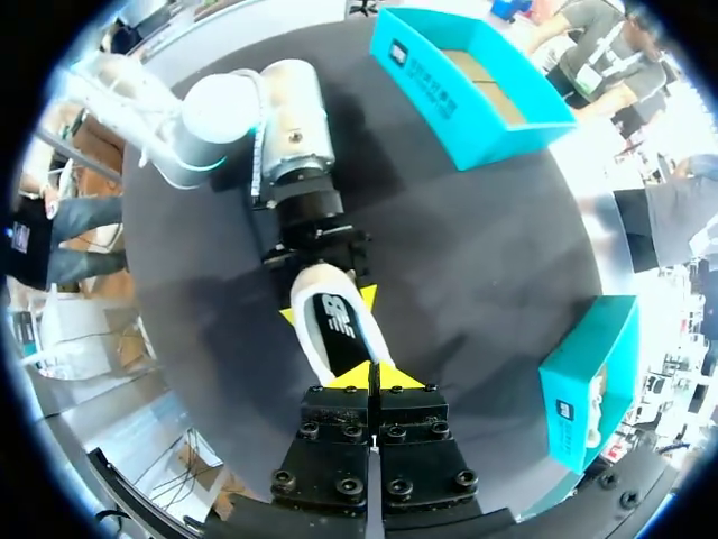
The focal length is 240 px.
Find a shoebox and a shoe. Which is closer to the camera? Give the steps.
Shoebox: pixel (491, 109), depth ≈ 22.6 cm
Shoe: pixel (338, 330), depth ≈ 28.7 cm
Compare the depths: 22.6 < 28.7
Answer: shoebox
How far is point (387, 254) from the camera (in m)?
0.339
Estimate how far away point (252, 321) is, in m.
0.306
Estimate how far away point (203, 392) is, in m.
0.282
